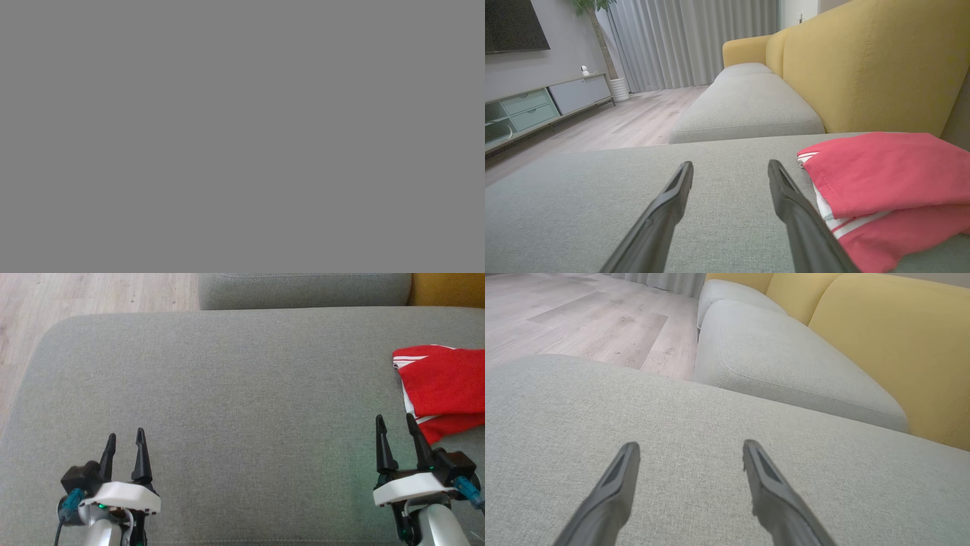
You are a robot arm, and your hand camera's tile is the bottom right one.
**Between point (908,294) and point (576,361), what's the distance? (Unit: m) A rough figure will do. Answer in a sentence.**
Point (908,294) and point (576,361) sit about 1.09 m from each other.

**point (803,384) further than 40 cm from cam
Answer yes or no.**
yes

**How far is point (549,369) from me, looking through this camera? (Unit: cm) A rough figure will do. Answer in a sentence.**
Looking through the camera, point (549,369) is about 36 cm away.

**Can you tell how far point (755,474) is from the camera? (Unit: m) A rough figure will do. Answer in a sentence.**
Point (755,474) appears at a camera distance of 0.09 m.

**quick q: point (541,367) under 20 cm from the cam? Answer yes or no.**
no

